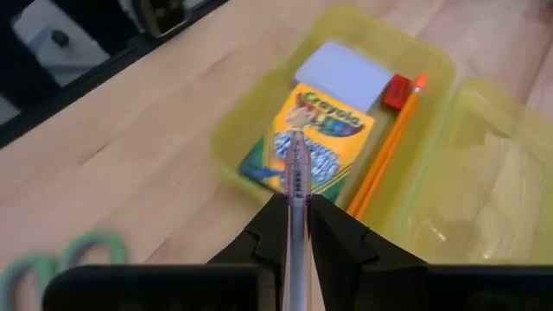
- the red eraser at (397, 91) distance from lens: 27.4 cm.
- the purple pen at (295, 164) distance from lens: 11.3 cm.
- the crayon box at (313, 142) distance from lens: 21.9 cm.
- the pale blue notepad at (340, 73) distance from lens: 27.3 cm.
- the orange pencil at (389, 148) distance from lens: 25.2 cm.
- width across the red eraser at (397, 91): 2.3 cm.
